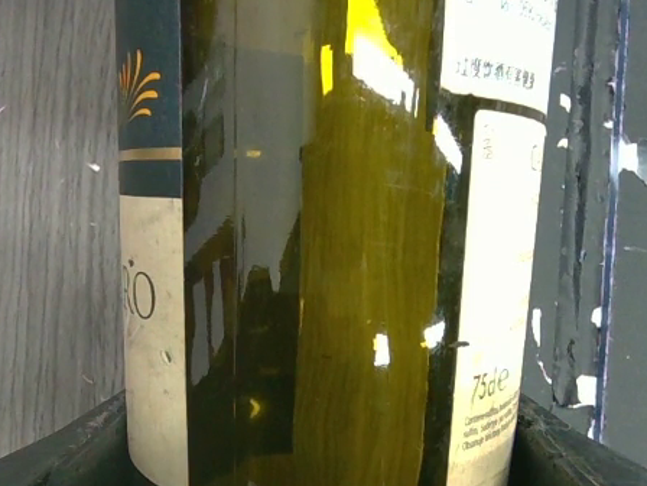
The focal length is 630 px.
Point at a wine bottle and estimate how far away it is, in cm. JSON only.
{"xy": [334, 94], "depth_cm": 8.1}
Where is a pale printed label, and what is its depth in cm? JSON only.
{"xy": [509, 135], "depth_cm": 8.8}
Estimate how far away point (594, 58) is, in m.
0.246
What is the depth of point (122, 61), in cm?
9.3
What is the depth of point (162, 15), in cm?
8.4
